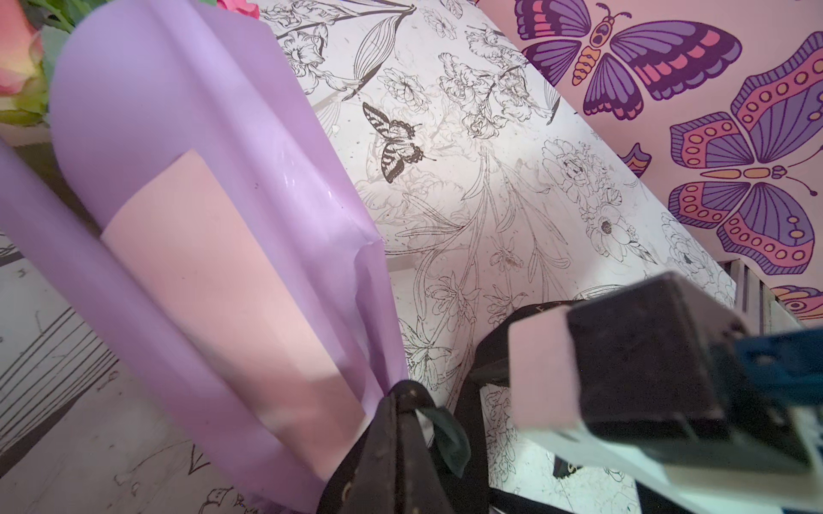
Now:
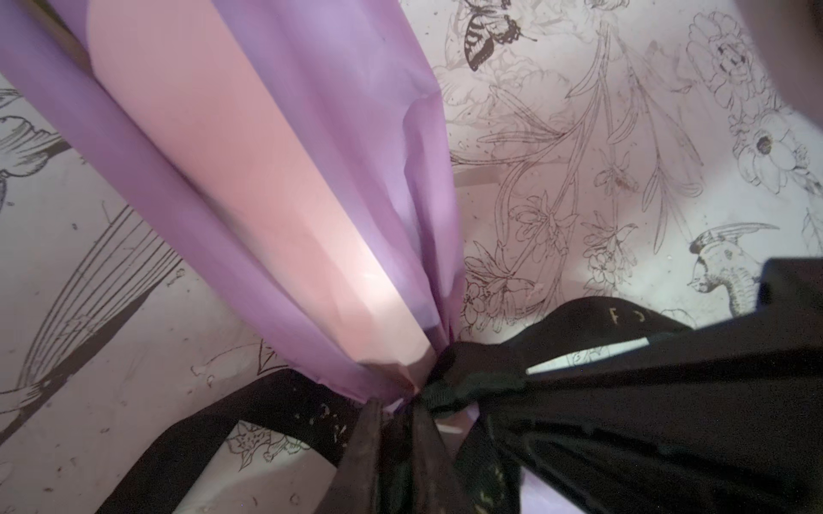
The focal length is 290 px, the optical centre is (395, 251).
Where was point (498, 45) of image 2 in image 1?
[407, 164]
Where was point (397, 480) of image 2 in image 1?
moved
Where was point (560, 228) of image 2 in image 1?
[467, 301]
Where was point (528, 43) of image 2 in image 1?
[429, 162]
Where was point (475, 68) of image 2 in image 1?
[390, 181]
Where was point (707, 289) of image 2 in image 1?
hidden
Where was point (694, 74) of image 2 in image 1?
[550, 180]
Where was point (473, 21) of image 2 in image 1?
[387, 147]
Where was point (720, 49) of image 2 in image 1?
[565, 163]
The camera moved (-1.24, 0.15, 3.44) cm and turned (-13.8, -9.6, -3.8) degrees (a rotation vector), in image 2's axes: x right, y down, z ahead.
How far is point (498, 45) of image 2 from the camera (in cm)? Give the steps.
In image 1: (407, 164)
Lens distortion: small, but non-square pixels can throw off triangulation
Estimated depth ≈ 21.0 cm
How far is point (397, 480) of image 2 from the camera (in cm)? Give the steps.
In image 1: it moved, so can't triangulate
Estimated depth ≈ 8.0 cm
